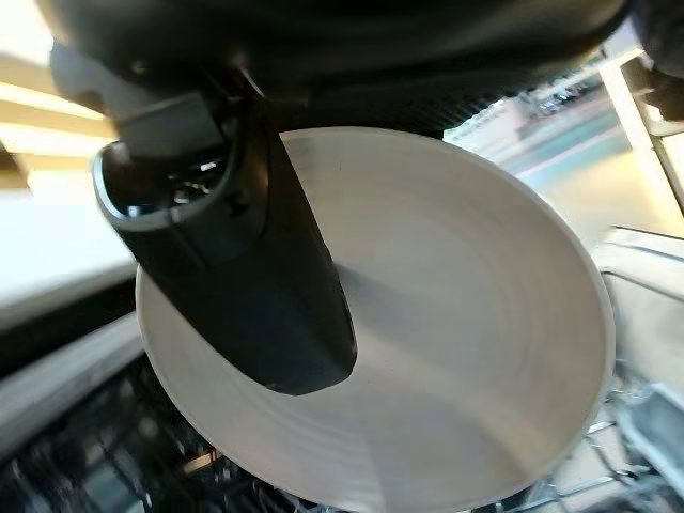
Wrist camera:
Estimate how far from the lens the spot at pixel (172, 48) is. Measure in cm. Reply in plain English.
In camera coordinates, the spot at pixel (172, 48) has a depth of 4.2cm.
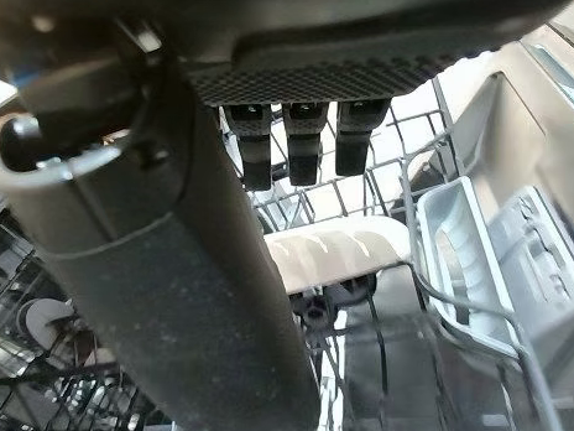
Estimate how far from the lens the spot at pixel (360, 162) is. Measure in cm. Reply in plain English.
In camera coordinates, the spot at pixel (360, 162) has a depth of 16.7cm.
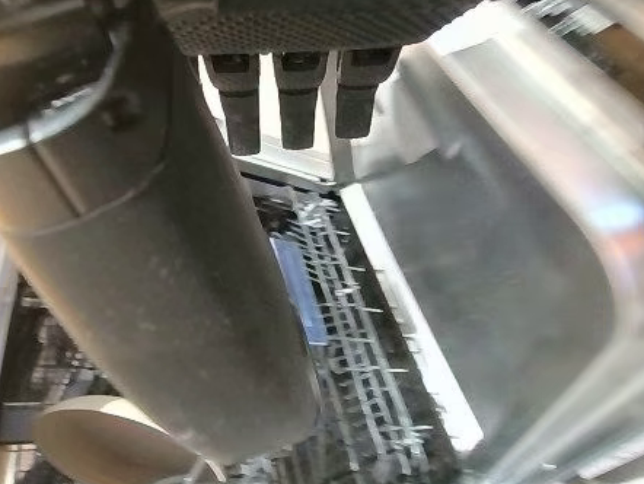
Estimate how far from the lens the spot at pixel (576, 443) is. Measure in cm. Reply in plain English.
In camera coordinates, the spot at pixel (576, 443) has a depth of 26.6cm.
